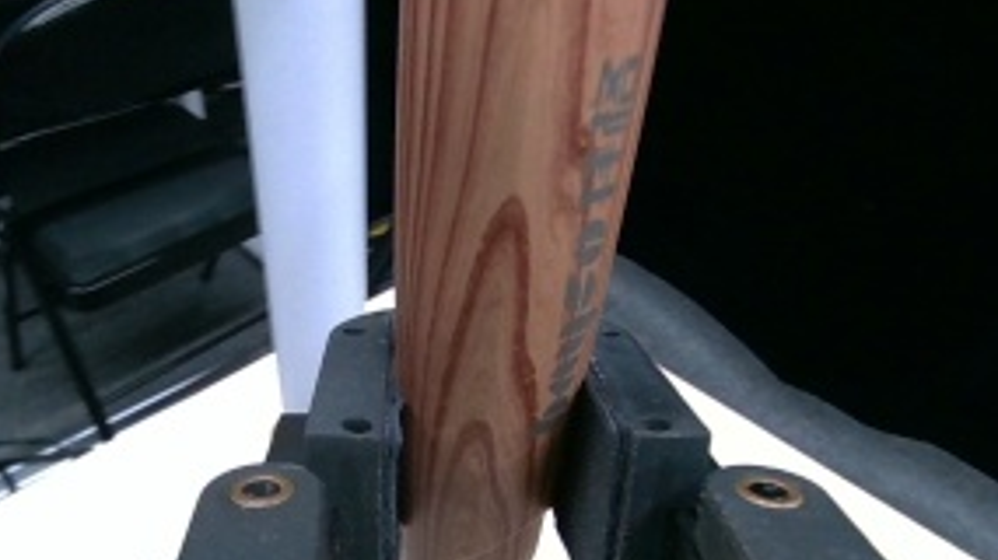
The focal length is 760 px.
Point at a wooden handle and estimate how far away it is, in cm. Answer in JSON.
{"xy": [527, 29], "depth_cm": 6.5}
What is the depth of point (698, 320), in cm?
155.8
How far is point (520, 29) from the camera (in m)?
0.065
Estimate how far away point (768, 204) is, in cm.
126.9
